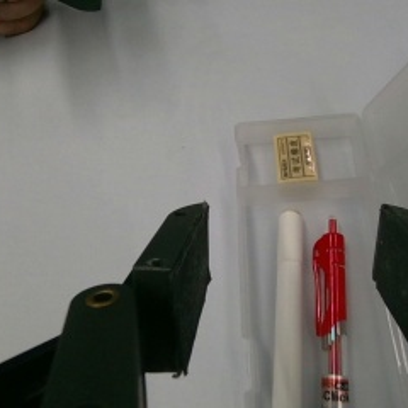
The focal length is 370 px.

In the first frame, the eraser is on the right.
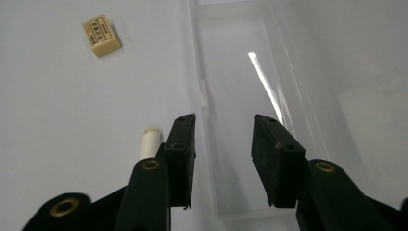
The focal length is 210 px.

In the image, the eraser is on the left.
